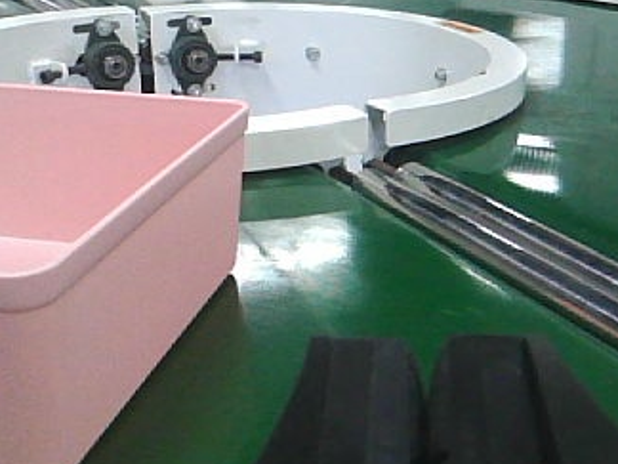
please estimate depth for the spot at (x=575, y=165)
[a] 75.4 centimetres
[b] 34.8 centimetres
[a]
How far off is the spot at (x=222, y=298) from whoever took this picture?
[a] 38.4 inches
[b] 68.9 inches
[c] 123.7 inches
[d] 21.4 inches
[d]
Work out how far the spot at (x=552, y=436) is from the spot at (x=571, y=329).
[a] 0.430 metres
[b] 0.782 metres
[a]
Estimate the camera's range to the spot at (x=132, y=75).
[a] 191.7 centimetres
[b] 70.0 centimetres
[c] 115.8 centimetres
[c]
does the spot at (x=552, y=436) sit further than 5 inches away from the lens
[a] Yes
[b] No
[b]
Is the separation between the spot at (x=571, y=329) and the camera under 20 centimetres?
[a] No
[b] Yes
[a]
